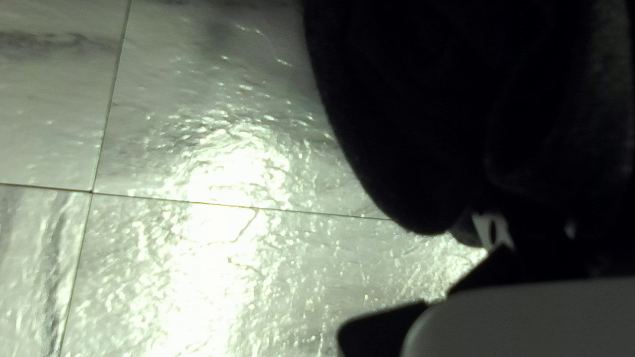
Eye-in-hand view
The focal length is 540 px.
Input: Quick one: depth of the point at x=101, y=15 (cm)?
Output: 14.4 centimeters
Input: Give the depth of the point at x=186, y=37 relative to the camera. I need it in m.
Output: 0.157 meters
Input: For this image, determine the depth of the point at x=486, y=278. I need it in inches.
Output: 4.1 inches
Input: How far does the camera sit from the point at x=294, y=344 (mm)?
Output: 213 millimeters
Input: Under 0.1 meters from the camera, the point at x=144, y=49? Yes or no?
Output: No
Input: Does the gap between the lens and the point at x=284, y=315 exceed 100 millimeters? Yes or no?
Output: Yes
